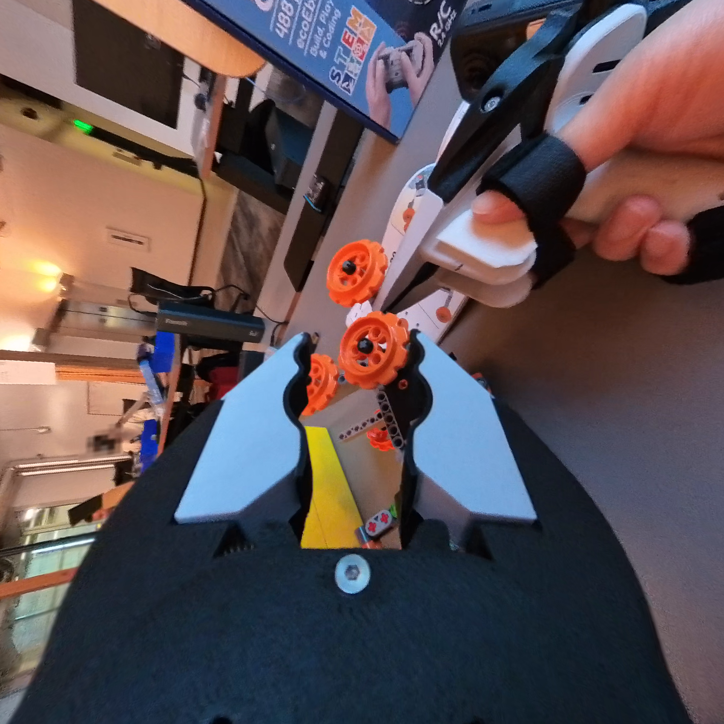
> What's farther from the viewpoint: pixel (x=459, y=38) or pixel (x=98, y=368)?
pixel (x=98, y=368)
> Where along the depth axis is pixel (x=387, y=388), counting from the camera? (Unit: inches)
7.0
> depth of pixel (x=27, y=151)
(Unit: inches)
191.3
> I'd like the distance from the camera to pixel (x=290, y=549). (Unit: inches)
2.1
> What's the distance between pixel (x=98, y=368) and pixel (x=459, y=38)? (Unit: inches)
144.7
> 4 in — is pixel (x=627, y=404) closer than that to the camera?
Nope.
